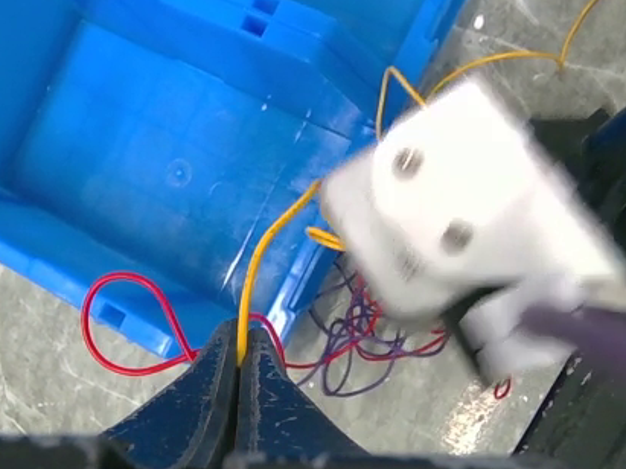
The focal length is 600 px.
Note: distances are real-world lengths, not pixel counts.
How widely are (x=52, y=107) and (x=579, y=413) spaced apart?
1.226 ft

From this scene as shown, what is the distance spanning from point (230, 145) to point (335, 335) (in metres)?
0.133

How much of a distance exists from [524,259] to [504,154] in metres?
0.023

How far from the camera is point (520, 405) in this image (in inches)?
13.38

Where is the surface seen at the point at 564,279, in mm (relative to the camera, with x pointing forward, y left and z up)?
(125, -51, -9)

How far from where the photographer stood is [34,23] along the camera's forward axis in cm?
35.3

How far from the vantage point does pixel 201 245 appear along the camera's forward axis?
369 millimetres

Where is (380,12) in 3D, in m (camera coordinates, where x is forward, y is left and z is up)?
(0.366, -0.039, 0.132)

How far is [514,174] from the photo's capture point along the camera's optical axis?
0.129 metres

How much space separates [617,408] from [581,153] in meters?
0.207

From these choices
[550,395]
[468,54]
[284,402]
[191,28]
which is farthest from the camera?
[468,54]

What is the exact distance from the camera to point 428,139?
0.438ft

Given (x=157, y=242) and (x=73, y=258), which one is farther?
(x=157, y=242)

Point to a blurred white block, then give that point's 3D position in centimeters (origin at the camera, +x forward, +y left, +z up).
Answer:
(469, 227), at (12.8, -3.3, 0.1)

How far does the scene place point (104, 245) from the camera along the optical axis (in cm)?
37.6

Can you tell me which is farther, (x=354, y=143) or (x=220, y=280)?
(x=220, y=280)

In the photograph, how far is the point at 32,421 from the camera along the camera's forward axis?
0.378 m

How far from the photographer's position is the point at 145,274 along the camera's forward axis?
351mm
